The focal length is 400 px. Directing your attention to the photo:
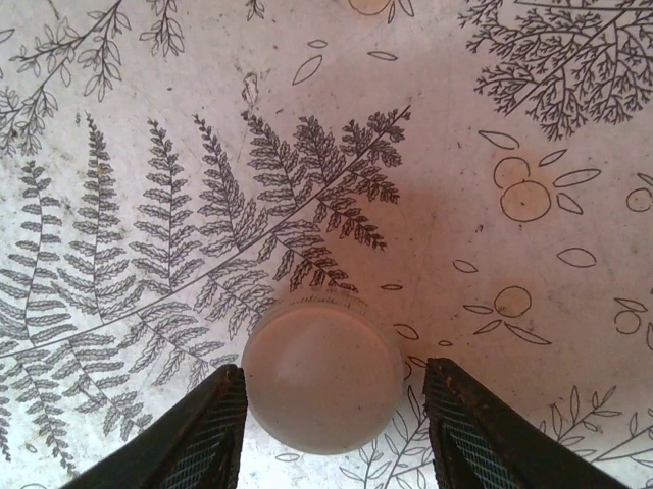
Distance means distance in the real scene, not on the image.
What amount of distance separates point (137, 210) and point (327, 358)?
6.4 centimetres

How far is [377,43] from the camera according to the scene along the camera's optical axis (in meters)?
0.092

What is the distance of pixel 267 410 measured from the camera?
9.3 centimetres

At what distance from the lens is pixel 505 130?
9.1 centimetres

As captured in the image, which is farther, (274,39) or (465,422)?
(274,39)

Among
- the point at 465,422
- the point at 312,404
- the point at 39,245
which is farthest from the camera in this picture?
the point at 39,245

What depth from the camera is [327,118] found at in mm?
96

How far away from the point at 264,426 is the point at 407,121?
80 millimetres

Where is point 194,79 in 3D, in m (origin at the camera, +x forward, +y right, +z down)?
(0.099, -0.033, -0.042)

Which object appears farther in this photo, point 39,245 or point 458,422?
point 39,245

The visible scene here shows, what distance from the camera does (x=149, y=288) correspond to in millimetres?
109

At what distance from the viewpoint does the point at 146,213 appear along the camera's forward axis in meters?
0.106

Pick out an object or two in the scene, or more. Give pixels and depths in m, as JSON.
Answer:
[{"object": "round white plastic screw cap", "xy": [320, 392], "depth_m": 0.090}]

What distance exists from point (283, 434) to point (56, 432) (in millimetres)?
79

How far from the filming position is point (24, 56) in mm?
104

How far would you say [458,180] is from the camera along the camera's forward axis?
0.094 metres

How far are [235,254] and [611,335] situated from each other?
0.095 m

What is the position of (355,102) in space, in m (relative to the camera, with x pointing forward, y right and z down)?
(0.094, 0.007, -0.035)
